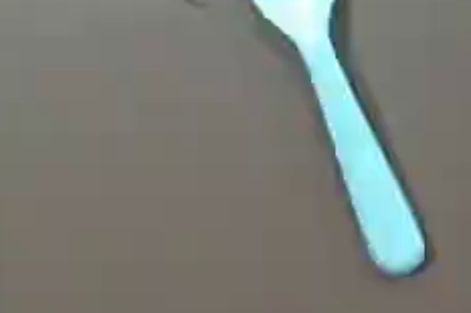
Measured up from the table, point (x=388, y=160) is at 0 millimeters.
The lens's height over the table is 290 millimeters.
